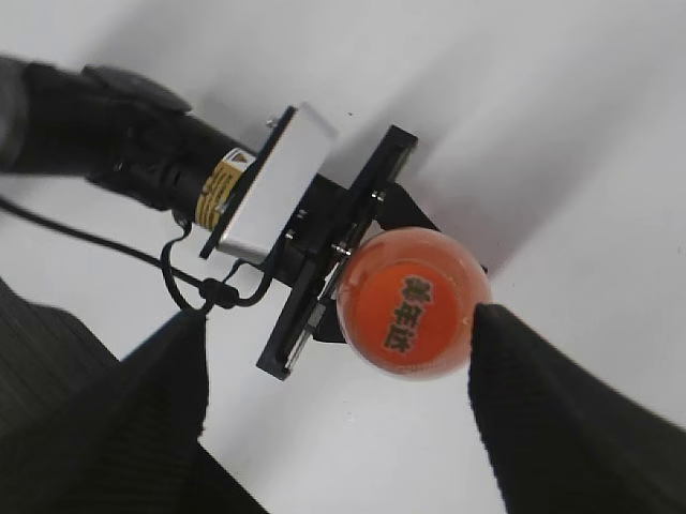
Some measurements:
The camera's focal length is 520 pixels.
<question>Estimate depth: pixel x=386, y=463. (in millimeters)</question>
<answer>377 mm</answer>
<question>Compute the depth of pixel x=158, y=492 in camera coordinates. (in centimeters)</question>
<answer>9.2 cm</answer>
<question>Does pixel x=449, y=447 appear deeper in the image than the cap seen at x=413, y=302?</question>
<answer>Yep</answer>
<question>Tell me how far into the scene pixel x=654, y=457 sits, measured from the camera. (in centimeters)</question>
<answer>6.5 cm</answer>
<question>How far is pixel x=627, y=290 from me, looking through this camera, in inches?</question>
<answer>13.9 in</answer>
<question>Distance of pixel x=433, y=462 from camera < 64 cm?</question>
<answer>Yep</answer>
